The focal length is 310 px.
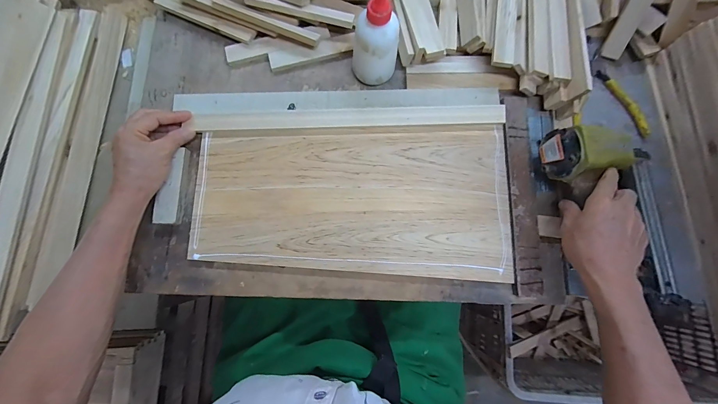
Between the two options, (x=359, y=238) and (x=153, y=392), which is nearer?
(x=359, y=238)

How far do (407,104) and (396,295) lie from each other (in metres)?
0.266

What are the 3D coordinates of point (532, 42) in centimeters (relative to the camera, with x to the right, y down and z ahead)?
(24.5, -22.5, 43.2)

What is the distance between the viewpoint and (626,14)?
0.445 m

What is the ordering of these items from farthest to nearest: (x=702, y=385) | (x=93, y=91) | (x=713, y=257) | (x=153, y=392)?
(x=702, y=385)
(x=153, y=392)
(x=93, y=91)
(x=713, y=257)

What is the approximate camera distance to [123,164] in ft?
1.177

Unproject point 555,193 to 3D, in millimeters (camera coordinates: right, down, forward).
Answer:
(279, -12, 435)

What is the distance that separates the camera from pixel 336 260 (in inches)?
16.01

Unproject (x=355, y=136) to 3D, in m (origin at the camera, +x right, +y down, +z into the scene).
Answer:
(-0.005, -0.094, 0.436)

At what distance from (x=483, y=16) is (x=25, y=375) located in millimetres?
660

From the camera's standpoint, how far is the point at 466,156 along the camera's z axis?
435mm

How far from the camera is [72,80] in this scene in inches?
17.76

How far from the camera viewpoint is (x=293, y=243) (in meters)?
0.406

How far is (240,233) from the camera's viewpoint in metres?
0.405

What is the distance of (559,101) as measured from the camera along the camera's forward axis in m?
0.429

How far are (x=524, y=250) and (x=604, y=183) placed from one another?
119 millimetres

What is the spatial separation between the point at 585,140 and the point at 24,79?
73.3cm

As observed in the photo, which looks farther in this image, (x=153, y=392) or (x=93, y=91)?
(x=153, y=392)

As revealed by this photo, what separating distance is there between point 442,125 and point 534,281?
24.3cm

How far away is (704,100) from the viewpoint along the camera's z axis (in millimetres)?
402

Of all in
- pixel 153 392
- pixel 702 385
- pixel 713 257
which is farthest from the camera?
pixel 702 385

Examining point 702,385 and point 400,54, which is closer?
point 400,54

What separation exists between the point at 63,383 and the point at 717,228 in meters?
0.745
